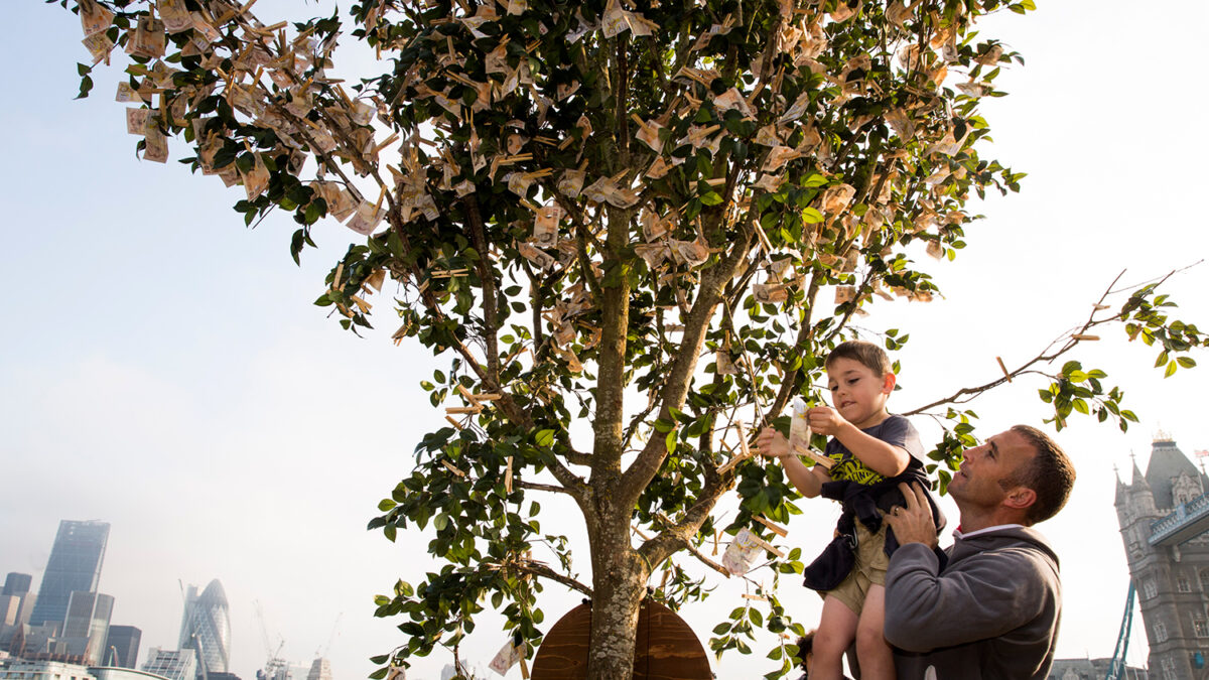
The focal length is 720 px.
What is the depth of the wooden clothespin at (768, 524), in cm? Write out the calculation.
Edges: (753, 515), (787, 535)
Real span ≈ 13.0 cm
Span in the image = sqrt((787 - 753)^2 + (535 - 515)^2) = 39 px
Depth = focal length * real span / span in the image = 720 * 13.0 / 39 = 240.0 cm
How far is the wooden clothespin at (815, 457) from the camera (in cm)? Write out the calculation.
Edges: (793, 447), (833, 465)
Real span ≈ 12.3 cm
Span in the image = sqrt((833 - 793)^2 + (465 - 447)^2) = 44 px
Depth = focal length * real span / span in the image = 720 * 12.3 / 44 = 201.3 cm
